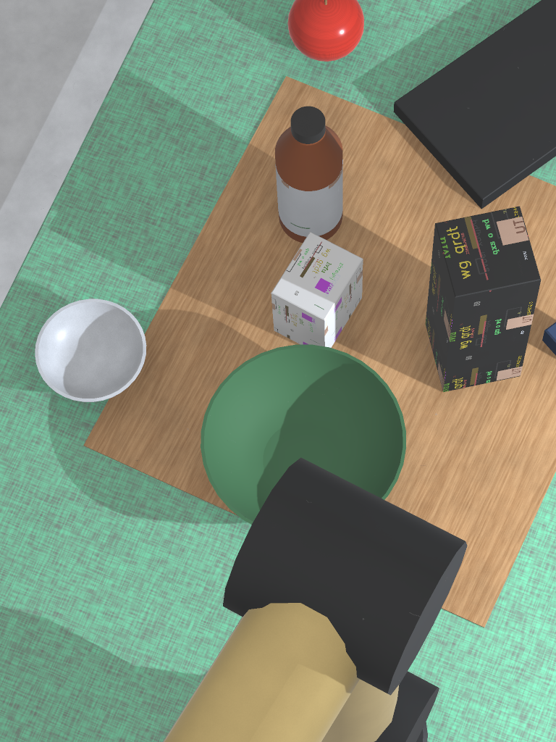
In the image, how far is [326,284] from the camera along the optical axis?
1816 mm

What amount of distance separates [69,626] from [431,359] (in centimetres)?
40.6

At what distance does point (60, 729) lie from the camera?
176.0cm

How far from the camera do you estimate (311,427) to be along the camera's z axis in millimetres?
1852

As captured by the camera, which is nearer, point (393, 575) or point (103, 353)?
point (393, 575)

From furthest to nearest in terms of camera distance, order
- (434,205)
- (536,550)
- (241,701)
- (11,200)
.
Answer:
(11,200) > (434,205) > (536,550) > (241,701)

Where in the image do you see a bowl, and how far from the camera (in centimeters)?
(90, 350), 188.7 centimeters

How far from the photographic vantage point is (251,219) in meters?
1.937

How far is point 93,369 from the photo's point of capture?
6.166 ft

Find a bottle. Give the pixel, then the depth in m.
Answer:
(309, 177), 1.807 m

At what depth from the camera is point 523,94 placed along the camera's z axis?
1957 millimetres

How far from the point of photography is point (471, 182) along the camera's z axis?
6.309 feet

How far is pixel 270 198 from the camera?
6.381 feet

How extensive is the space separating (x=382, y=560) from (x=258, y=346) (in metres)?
0.663

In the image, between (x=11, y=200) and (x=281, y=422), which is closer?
(x=281, y=422)

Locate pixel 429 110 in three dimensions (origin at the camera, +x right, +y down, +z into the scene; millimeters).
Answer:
(144, -246, 1953)

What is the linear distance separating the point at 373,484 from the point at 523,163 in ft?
1.142

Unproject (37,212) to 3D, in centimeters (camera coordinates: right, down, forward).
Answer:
(-34.2, -22.4, 292.9)

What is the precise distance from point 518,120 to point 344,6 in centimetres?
19.6
